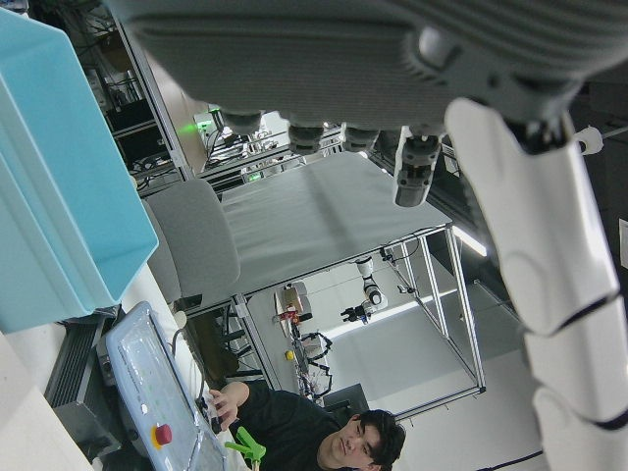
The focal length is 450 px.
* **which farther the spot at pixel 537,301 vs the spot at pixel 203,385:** the spot at pixel 203,385
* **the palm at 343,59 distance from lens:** 7.5 cm
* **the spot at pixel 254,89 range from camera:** 8.4 cm
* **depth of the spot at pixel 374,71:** 7.7 cm
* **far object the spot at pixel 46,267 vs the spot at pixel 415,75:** the spot at pixel 46,267
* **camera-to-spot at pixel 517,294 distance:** 8.3 cm
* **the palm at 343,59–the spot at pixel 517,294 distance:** 5.2 cm
